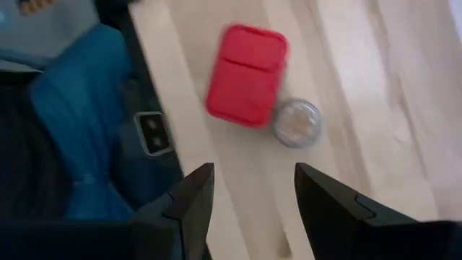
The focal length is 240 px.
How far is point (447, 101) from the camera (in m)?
0.202
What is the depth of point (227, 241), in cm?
26.3
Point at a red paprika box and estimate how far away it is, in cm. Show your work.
Position in the image: (250, 58)
Endpoints: (235, 122), (259, 29)
Size in the image = √((259 - 235)² + (122 - 29)²) = 96 px
Physical size ≈ 6.4 cm
Distance from the camera = focal length × physical size / size in the image = 240 × 6.4 / 96 = 16.0 cm
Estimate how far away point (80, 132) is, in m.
0.526
